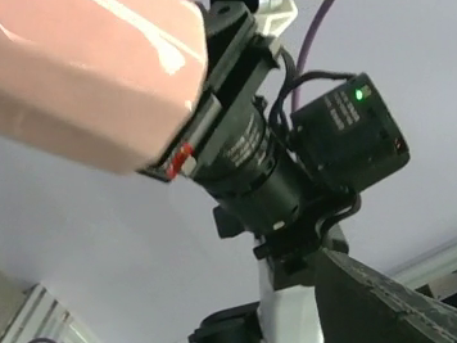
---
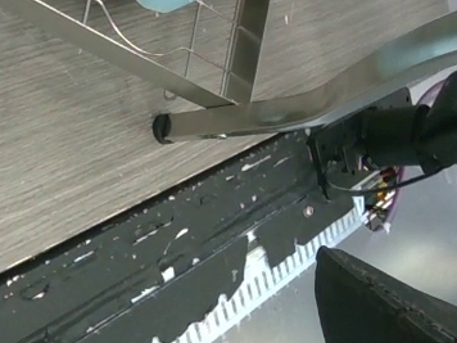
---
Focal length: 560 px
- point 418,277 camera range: 71 cm
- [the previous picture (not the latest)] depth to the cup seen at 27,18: 17 cm
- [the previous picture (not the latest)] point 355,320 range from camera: 12 cm
